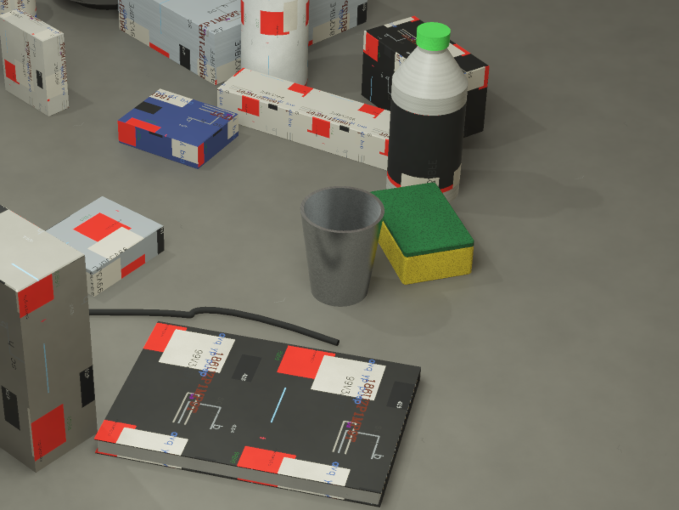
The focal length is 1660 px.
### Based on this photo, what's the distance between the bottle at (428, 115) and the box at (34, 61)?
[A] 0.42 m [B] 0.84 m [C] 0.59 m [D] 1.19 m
A

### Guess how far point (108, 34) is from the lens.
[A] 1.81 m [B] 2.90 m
A

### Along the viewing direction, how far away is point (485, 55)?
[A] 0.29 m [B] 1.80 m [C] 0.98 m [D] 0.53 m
B

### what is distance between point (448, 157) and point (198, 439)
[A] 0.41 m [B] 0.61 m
A

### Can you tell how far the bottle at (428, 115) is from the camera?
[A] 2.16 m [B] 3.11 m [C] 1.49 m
C

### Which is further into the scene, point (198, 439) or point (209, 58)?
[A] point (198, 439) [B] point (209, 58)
B

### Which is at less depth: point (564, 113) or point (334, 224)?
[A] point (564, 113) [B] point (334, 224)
B

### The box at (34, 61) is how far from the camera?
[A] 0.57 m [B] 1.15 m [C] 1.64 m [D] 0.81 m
C

